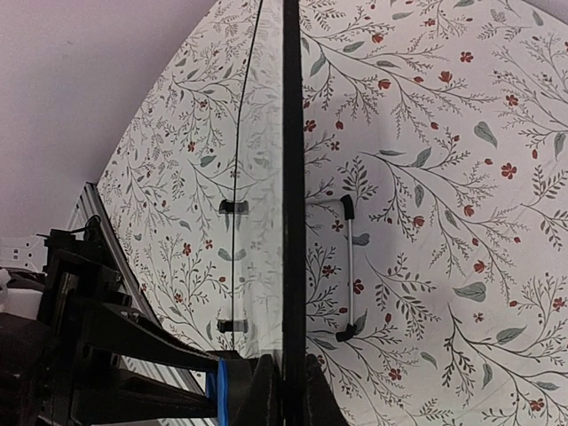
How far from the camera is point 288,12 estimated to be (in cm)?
9.1

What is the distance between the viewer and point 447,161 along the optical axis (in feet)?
0.91

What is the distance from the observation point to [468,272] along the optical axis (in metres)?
0.25

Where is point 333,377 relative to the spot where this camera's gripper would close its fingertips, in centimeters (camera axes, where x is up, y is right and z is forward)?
(-13.1, 5.1, 20.5)

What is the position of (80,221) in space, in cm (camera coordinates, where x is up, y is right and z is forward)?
(-2.5, -51.8, 64.4)

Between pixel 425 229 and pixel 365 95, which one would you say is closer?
pixel 425 229

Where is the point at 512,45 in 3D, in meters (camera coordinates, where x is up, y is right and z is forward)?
(0.194, 0.265, 0.247)

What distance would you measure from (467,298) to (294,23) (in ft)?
0.91

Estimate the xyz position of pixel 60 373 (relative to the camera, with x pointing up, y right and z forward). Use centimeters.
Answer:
(-7.5, -10.4, 10.0)

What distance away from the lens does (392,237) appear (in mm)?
295

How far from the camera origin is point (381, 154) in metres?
0.31

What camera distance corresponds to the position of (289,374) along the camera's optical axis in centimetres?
6.9

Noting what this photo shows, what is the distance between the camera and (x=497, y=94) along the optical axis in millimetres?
255

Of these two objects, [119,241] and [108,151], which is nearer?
[119,241]

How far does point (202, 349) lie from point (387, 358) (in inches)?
10.01

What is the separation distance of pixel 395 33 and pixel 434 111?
0.12 metres

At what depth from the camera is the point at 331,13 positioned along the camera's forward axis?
37.4 centimetres

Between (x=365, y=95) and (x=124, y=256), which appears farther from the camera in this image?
(x=124, y=256)

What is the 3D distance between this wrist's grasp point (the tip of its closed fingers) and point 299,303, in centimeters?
3.6

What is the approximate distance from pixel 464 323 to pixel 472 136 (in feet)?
0.62

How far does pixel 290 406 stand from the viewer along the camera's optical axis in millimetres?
68

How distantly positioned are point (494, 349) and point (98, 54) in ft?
2.61

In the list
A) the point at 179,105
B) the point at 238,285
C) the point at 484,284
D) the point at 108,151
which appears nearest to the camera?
the point at 484,284

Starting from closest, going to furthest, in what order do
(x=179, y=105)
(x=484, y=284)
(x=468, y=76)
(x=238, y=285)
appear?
1. (x=484, y=284)
2. (x=468, y=76)
3. (x=238, y=285)
4. (x=179, y=105)

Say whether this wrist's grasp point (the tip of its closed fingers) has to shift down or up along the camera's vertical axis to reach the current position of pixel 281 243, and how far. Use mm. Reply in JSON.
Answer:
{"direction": "up", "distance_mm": 44}

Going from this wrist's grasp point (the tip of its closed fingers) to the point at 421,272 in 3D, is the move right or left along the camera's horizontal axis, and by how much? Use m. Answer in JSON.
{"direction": "right", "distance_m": 0.132}

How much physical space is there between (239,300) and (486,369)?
29.9cm
